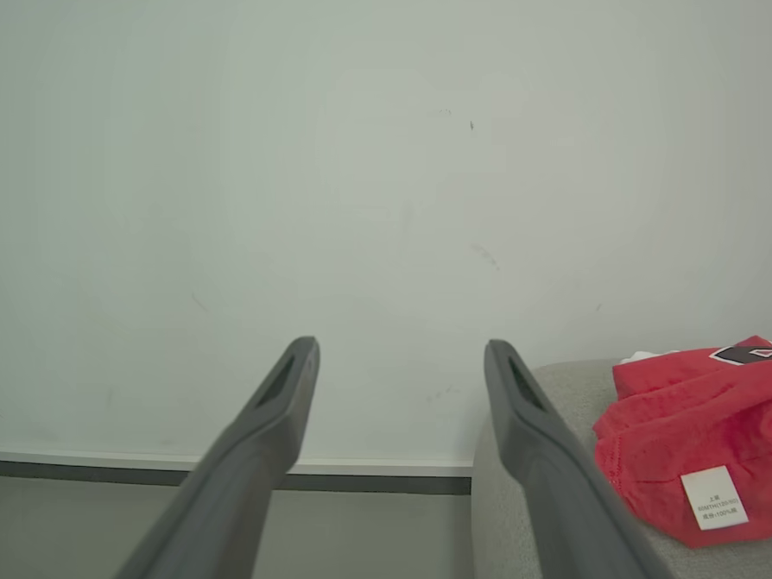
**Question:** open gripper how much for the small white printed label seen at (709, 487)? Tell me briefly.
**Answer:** For the small white printed label seen at (709, 487), the width is 2.6 cm.

